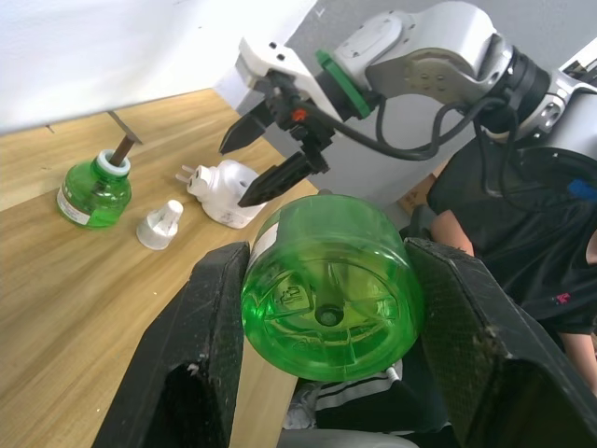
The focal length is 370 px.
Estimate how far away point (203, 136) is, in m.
0.44
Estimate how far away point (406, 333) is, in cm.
8.6
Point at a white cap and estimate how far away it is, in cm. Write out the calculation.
Pixel: (161, 224)
Edges: (144, 246), (180, 203)
Span in the image = √((180 − 144)² + (246 − 203)²) = 56 px
True span ≈ 4.2 cm
Depth = focal length × true span ÷ span in the image = 370 × 4.2 ÷ 56 = 27.8 cm
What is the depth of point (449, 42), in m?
0.26
